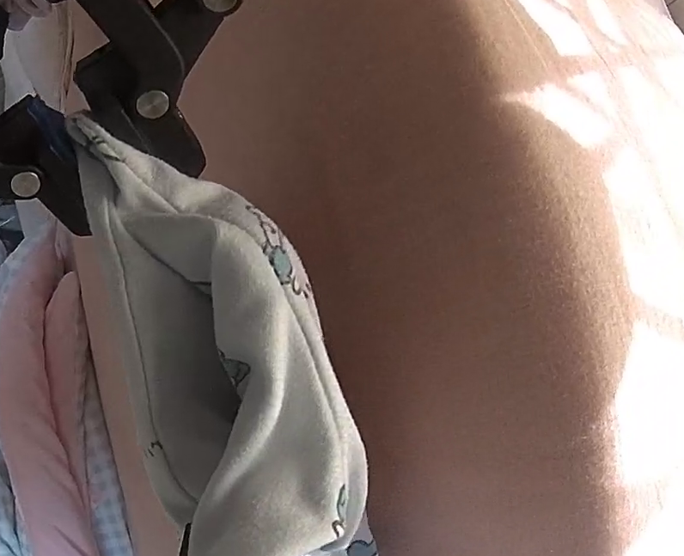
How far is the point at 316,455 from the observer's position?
0.084 m

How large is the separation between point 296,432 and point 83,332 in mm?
825

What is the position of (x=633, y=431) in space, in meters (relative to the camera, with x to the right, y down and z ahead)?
(0.067, 0.029, 0.104)

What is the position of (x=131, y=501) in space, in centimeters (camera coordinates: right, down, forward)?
(-33.3, 35.1, 74.6)

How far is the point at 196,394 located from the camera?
97mm

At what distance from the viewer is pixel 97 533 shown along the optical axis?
76.4cm

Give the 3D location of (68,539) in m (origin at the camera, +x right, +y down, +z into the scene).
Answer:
(-0.427, 0.403, 0.685)

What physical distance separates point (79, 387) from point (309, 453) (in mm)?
828

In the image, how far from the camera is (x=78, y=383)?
781 mm

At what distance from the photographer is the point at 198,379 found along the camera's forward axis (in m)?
0.098

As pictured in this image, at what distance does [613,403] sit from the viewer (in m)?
0.105

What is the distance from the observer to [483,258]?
0.428 ft

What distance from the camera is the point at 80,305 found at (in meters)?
0.794

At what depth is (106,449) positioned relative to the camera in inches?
31.47
